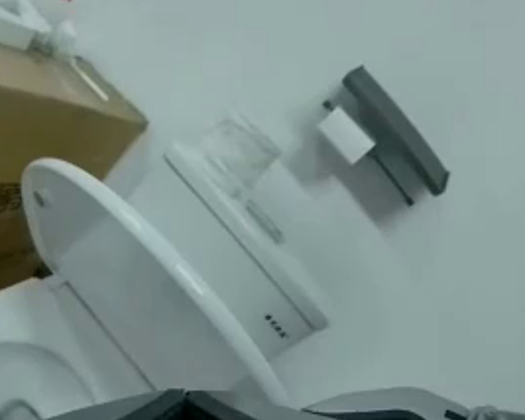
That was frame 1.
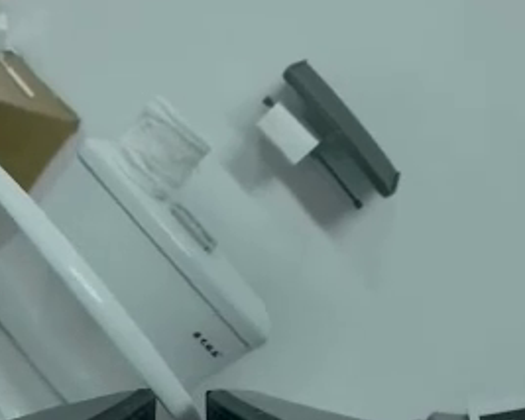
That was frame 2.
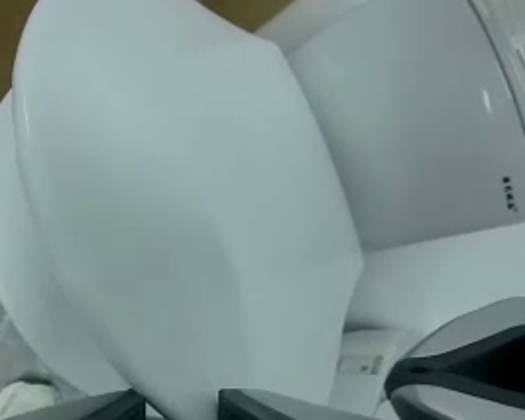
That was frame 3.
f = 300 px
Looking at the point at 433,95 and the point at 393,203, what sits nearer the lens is the point at 433,95.
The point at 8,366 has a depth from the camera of 33.5 centimeters.
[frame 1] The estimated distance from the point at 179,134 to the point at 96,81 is 24.3 centimeters.
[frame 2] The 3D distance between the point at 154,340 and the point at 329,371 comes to 48.3 centimeters.
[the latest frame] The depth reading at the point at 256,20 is 65.2 centimeters.
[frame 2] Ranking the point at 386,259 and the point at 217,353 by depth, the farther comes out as the point at 386,259.
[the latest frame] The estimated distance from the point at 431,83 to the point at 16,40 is 57.3 centimeters.
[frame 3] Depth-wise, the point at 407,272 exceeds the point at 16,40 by 42.9 centimeters.
